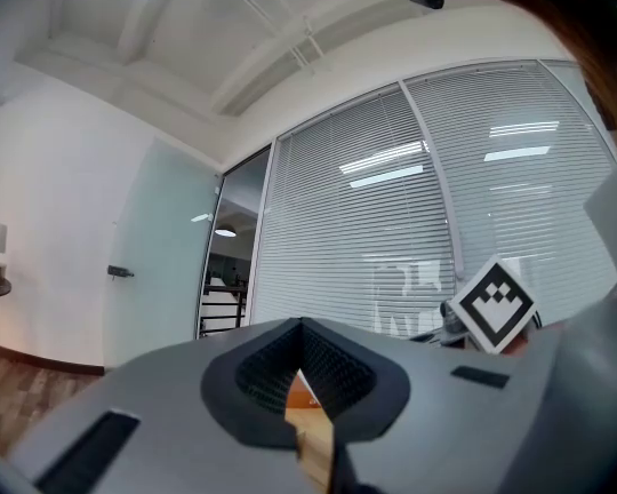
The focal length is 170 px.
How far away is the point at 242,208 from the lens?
2432 millimetres

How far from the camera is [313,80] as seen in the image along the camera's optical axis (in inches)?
51.81

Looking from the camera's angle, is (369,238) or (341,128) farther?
(341,128)

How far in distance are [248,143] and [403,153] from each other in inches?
64.42

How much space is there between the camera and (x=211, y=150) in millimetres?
1882

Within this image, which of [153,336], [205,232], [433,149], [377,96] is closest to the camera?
[433,149]

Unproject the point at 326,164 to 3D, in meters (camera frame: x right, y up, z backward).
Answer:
(0.115, 0.521, -1.012)

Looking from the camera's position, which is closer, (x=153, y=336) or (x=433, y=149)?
(x=433, y=149)

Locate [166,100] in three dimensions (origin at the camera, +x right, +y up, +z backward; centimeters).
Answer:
(-173.1, 178.2, -128.3)

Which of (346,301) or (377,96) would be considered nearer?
(346,301)

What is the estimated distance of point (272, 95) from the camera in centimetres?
172.5

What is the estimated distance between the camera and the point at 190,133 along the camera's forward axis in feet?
5.321

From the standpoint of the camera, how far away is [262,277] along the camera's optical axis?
1.077 metres

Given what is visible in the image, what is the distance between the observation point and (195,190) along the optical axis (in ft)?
5.221

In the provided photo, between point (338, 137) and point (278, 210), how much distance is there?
64.2cm

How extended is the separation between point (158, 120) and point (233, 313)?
269.6 centimetres

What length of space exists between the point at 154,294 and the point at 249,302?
1030 mm

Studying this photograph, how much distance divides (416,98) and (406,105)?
8.2cm

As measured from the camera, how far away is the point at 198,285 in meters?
1.594

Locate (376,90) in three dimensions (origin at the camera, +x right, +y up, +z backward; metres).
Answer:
(0.481, 1.057, -0.879)

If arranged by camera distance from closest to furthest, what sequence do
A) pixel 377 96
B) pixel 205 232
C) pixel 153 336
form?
pixel 377 96 → pixel 153 336 → pixel 205 232

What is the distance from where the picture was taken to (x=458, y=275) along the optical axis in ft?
1.697

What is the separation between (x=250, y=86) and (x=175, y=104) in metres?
1.030
